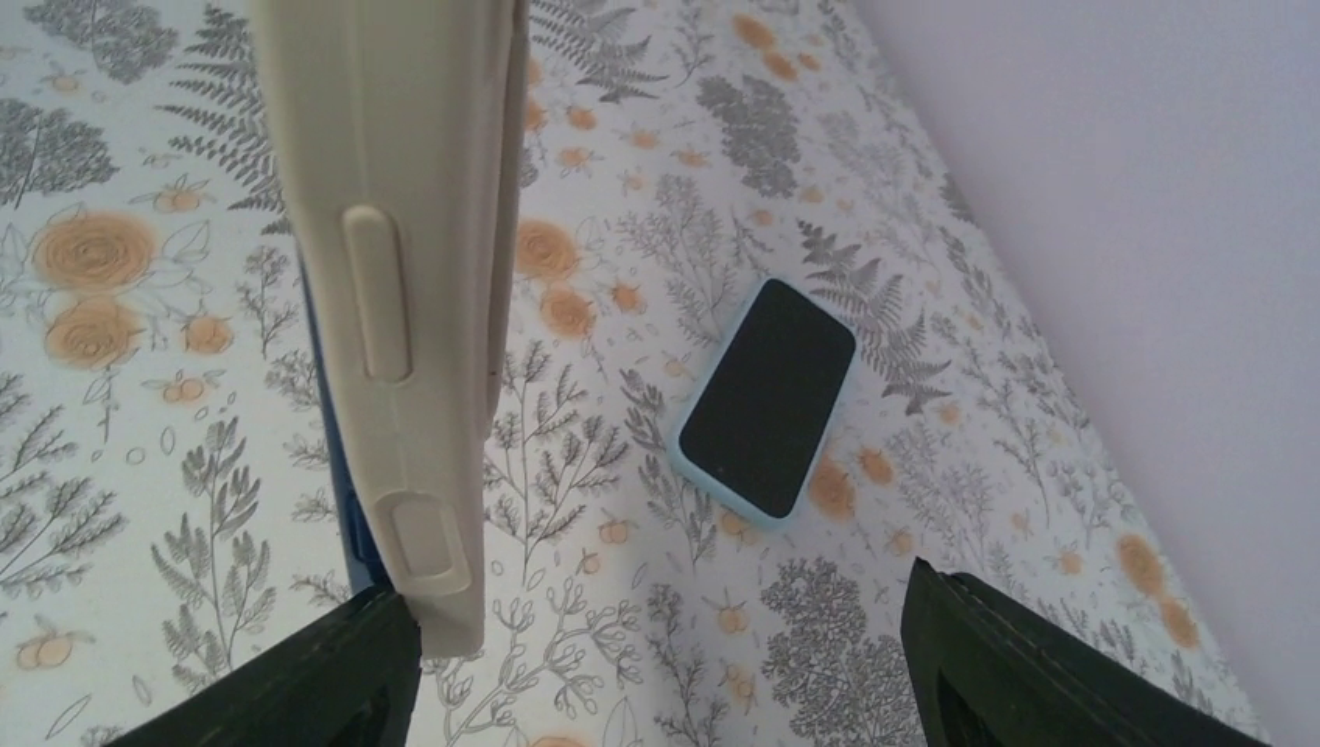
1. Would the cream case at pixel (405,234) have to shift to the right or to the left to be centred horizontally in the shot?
right
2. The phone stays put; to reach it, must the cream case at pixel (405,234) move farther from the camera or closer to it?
farther
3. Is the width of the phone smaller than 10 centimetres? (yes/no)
yes
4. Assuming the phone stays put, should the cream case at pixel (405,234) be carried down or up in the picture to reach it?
down
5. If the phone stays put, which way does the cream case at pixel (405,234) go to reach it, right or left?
right
